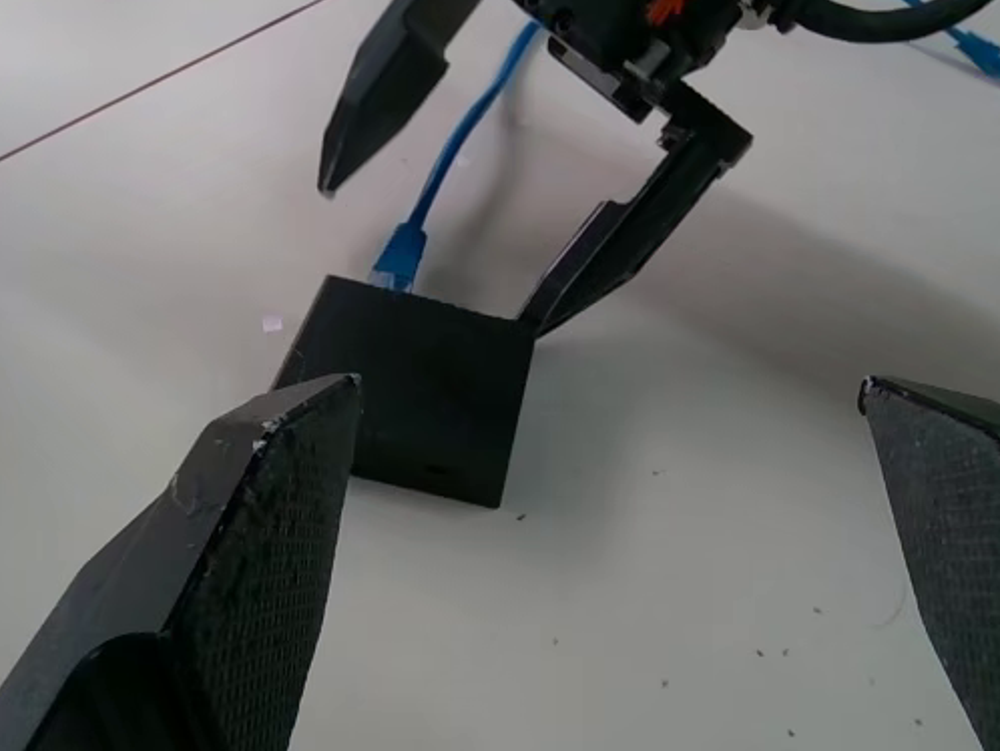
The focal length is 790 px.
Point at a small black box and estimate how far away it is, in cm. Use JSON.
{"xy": [444, 370], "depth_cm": 18.9}
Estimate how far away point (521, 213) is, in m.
0.25
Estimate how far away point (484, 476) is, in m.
0.18
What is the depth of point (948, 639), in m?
0.08
